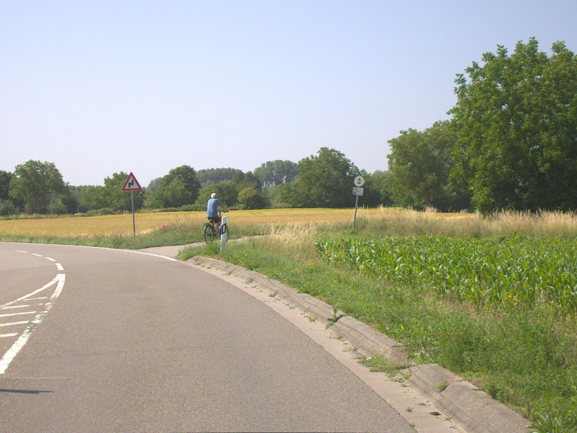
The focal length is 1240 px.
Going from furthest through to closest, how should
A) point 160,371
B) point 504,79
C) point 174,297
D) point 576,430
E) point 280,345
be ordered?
point 504,79, point 174,297, point 280,345, point 160,371, point 576,430

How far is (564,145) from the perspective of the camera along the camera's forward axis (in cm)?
6694

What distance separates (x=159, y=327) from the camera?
14.7m

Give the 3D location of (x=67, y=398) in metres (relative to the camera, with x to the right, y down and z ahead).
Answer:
(-1.67, 1.37, 9.30)

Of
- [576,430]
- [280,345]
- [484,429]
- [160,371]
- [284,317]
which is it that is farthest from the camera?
[284,317]

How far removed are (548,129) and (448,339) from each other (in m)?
59.4

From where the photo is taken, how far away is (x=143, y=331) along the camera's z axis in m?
14.2

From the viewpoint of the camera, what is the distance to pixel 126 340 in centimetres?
1332

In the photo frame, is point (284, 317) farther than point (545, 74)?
No

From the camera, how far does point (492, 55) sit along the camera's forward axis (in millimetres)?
71636

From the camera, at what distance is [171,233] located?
150 ft

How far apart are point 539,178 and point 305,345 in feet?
190

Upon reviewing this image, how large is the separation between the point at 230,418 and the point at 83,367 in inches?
115

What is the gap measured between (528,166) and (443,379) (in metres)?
61.2

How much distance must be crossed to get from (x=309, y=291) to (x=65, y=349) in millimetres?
6201

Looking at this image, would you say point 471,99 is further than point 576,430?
Yes

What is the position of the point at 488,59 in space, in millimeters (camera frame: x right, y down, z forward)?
(11497, -8983, 71324)

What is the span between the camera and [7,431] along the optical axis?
26.5 feet

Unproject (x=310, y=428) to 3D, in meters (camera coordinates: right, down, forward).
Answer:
(0.15, 1.40, 8.21)

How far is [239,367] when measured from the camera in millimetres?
11305

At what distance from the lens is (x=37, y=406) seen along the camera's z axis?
29.3ft

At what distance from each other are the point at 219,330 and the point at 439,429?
20.7 feet

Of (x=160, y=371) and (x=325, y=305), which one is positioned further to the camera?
(x=325, y=305)
